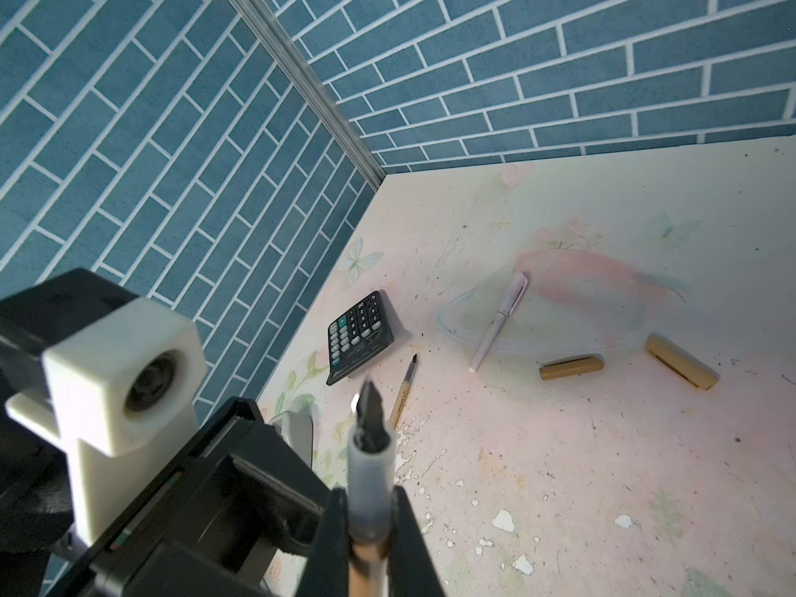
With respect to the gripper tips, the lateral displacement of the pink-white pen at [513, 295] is 19.8 centimetres right.
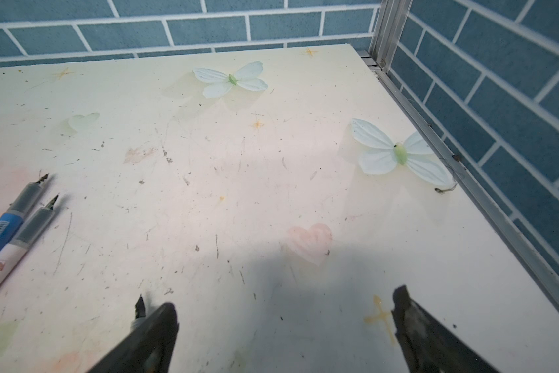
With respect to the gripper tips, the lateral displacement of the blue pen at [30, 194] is 21.8 centimetres left.
